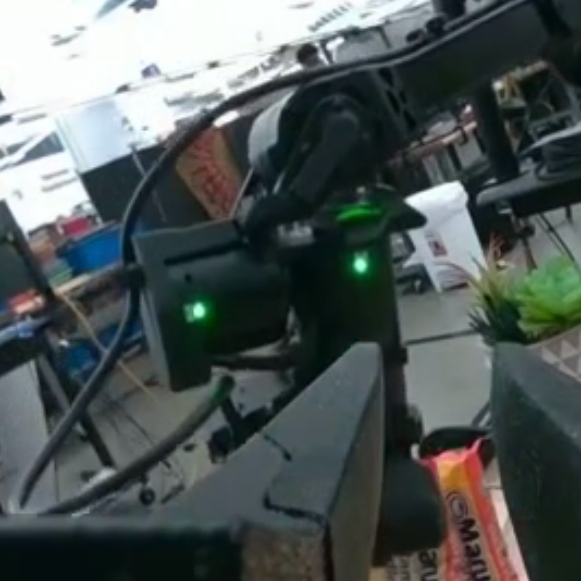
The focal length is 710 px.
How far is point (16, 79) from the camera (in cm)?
433.8
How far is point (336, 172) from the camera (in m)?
0.331
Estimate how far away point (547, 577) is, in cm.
8.2
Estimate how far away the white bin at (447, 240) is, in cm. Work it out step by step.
Actual size ≈ 63.0 cm
Opposite edges: (429, 190), (456, 286)
Apparent size = √((456 − 429)² + (286 − 190)²) = 100 px
Depth = focal length × actual size ÷ apparent size = 710 × 63.0 ÷ 100 = 447.3 cm
